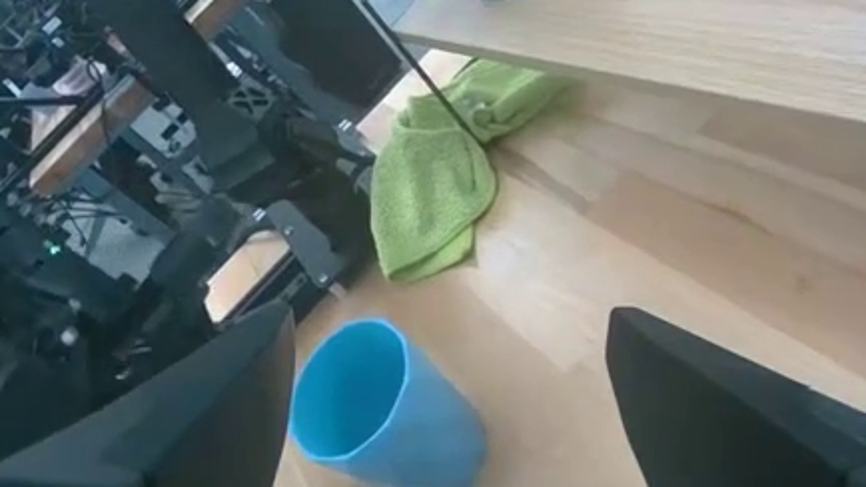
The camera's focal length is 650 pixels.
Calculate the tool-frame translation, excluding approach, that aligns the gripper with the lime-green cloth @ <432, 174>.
Move 1.1 cm right and 9.7 cm down.
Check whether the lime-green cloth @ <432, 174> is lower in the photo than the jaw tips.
No.
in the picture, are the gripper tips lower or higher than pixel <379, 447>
In the picture, the gripper tips appear higher than pixel <379, 447>.
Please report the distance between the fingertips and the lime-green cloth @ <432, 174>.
I'd put it at 44.2 cm.
